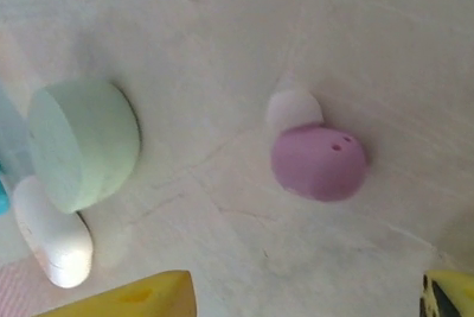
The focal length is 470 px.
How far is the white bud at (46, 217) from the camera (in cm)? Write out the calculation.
True size: about 6.2 cm
Edge pixels: (23, 179), (84, 280)
Size in the image = sqrt((84 - 23)^2 + (280 - 179)^2) = 118 px
Depth = focal length * true size / size in the image = 470 * 6.2 / 118 = 24.7 cm
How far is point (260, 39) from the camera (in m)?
0.112
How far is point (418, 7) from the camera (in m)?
0.082
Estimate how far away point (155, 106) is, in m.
0.155
